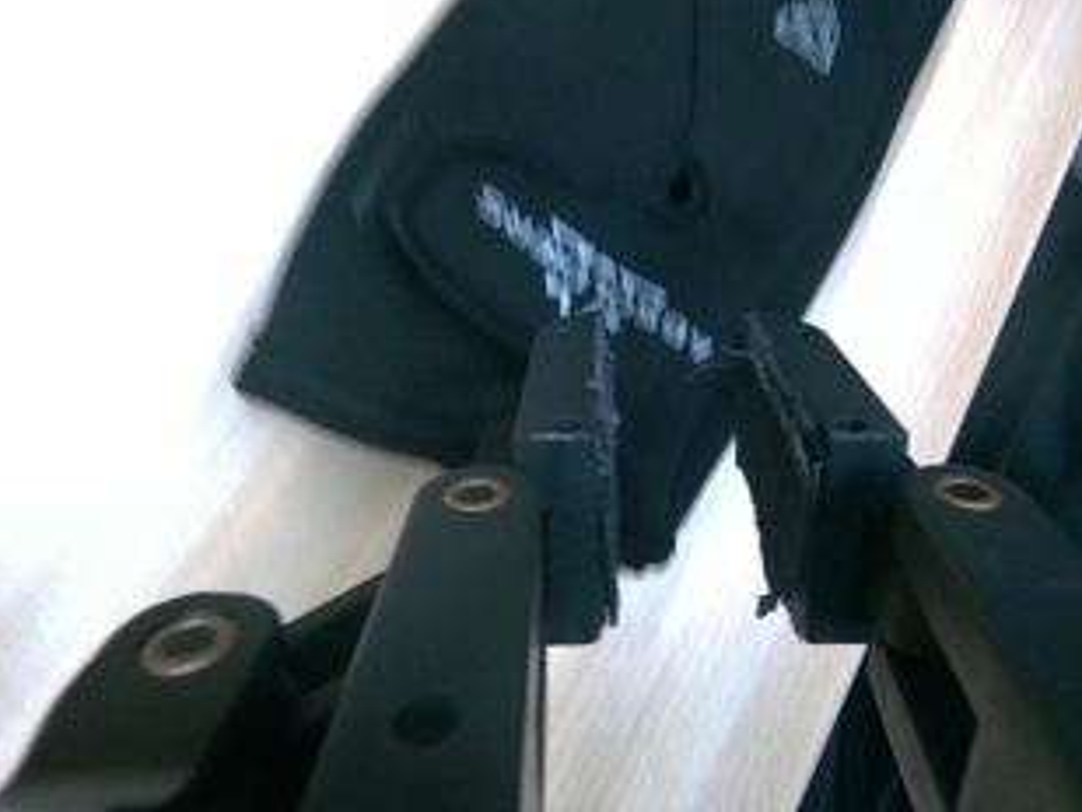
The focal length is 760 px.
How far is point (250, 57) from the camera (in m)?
0.167
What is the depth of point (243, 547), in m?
0.150
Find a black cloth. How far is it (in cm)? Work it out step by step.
Position in the image: (621, 141)
Opposite edges: (393, 88), (818, 279)
Size in the image = sqrt((818 - 393)^2 + (279 - 88)^2) = 466 px
Physical size ≈ 10.5 cm
Distance from the camera = focal length * physical size / size in the image = 760 * 10.5 / 466 = 17.1 cm
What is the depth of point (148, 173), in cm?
15.7
